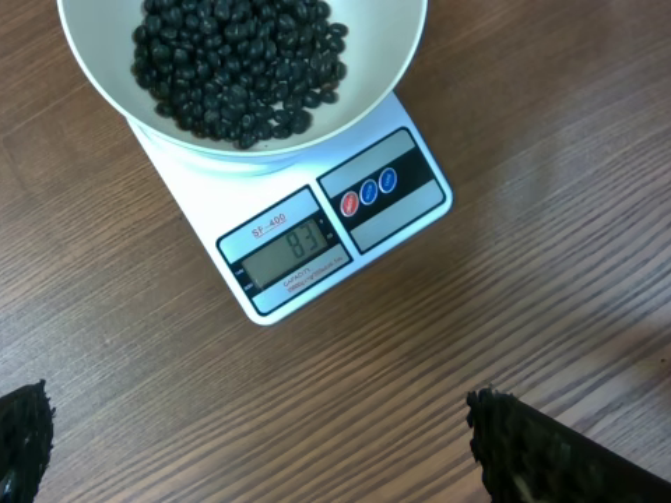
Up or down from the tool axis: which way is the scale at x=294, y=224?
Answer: down
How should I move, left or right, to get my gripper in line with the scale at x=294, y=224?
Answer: right
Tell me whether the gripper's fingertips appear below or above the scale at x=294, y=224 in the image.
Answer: below
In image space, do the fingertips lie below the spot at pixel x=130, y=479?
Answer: no
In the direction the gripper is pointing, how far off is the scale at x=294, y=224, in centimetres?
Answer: approximately 18.7 cm
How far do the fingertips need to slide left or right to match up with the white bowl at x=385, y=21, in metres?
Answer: right 0.060 m
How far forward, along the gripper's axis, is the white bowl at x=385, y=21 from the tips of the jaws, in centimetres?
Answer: approximately 19.7 cm
